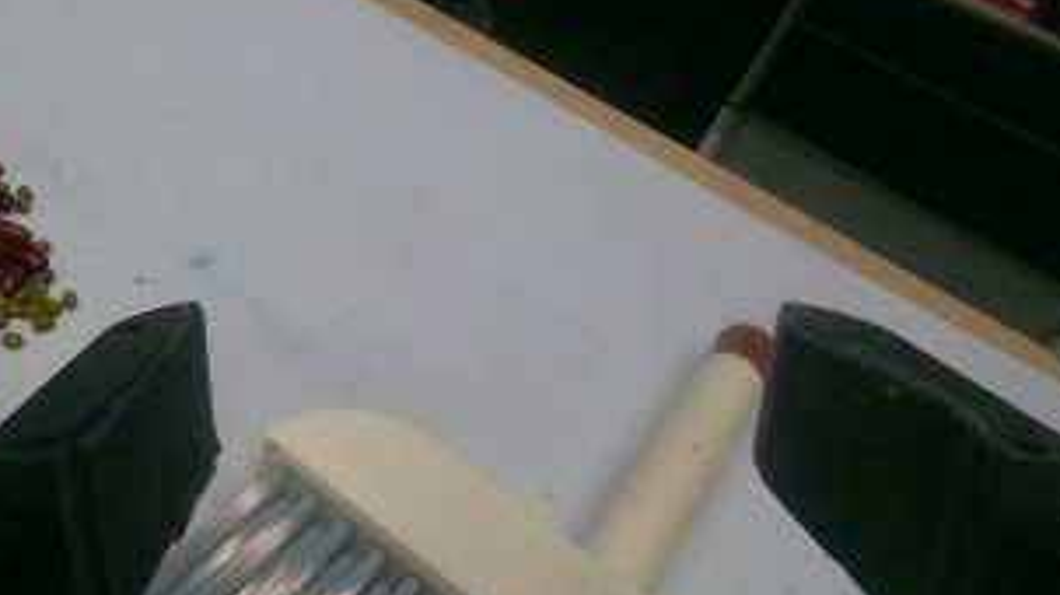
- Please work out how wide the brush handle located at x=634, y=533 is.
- Around 2.1 centimeters across.
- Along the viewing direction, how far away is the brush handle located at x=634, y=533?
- Looks like 20.6 centimeters.
